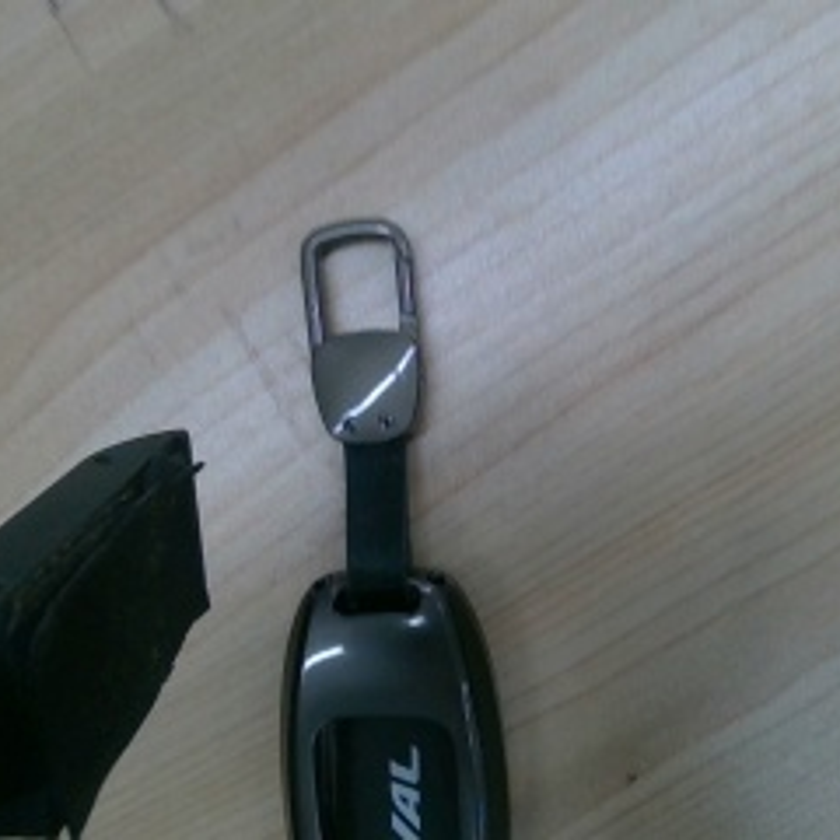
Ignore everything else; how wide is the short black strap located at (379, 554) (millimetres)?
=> 11 mm.
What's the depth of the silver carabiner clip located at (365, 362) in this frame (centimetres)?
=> 14.2 cm.
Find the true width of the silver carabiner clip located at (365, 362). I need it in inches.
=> 0.8 in.
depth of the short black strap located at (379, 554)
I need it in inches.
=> 5.4 in.
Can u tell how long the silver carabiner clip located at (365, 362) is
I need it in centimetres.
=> 4.3 cm.
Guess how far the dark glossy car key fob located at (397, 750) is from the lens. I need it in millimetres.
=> 136 mm.
